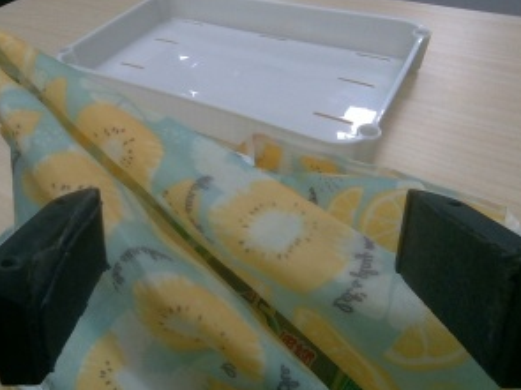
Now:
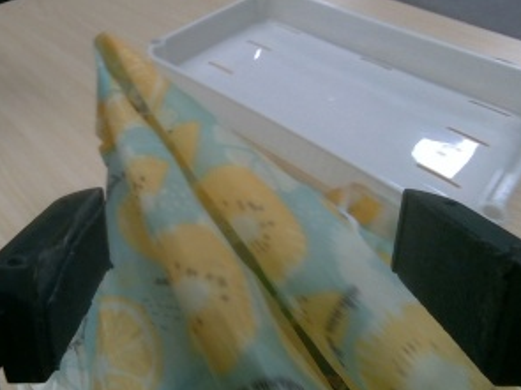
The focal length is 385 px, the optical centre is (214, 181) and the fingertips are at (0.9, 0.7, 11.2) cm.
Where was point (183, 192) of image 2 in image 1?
[56, 131]
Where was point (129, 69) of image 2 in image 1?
[2, 47]
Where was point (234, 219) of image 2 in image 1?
[104, 146]
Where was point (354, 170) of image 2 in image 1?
[253, 123]
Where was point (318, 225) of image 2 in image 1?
[181, 140]
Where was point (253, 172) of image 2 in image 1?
[118, 107]
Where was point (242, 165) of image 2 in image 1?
[107, 102]
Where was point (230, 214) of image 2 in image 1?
[101, 143]
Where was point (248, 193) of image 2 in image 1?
[111, 121]
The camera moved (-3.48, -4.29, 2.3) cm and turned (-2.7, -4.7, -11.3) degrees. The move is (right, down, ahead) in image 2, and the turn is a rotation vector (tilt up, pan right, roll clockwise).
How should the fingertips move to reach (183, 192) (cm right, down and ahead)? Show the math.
Match in image 1: (56, 131)
Lens distortion: small
With the camera's turn undone = (56, 131) rotated by (2.7, 4.7, 11.3) degrees = (105, 88)
Parallax in y = 88 − 192 = -104 px
Pixels from centre = 88 − 181 = -93 px
Depth = (focal length × move down − pixels from centre × move ahead) ÷ parallax = (385 × (-4.29) − (-93) × 2.3) ÷ (-104) = (-1651.65 − (-213.9)) ÷ (-104) = -1437.75 ÷ (-104) = 13.8 cm
Right of the camera = (x − centre x) × depth ÷ focal length = (183 − 214) × 13.8 ÷ 385 = -1.1 cm
Down from the camera = (y − centre y) × depth ÷ focal length = (192 − 181) × 13.8 ÷ 385 = 0.4 cm
From the fingertips = (right, down, depth) − fingertips = (-1.1, 0.4, 13.8) − (0.9, 0.7, 11.2) = (-2.0, -0.3, 2.6) cm
Between the fingers? no
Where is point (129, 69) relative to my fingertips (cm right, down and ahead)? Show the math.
Match in image 1: (2, 47)
Lens distortion: small
With the camera's turn undone = (2, 47) rotated by (2.7, 4.7, 11.3) degrees = (69, -4)
Parallax in y = -4 − 69 = -73 px
Pixels from centre = -4 − 181 = -185 px
Depth = (focal length × move down − pixels from centre × move ahead) ÷ parallax = (385 × (-4.29) − (-185) × 2.3) ÷ (-73) = (-1651.65 − (-425.5)) ÷ (-73) = -1226.15 ÷ (-73) = 16.8 cm
Right of the camera = (x − centre x) × depth ÷ focal length = (129 − 214) × 16.8 ÷ 385 = -3.7 cm
Down from the camera = (y − centre y) × depth ÷ focal length = (69 − 181) × 16.8 ÷ 385 = -4.9 cm
From the fingertips = (right, down, depth) − fingertips = (-3.7, -4.9, 16.8) − (0.9, 0.7, 11.2) = (-4.6, -5.6, 5.6) cm
Between the fingers? no
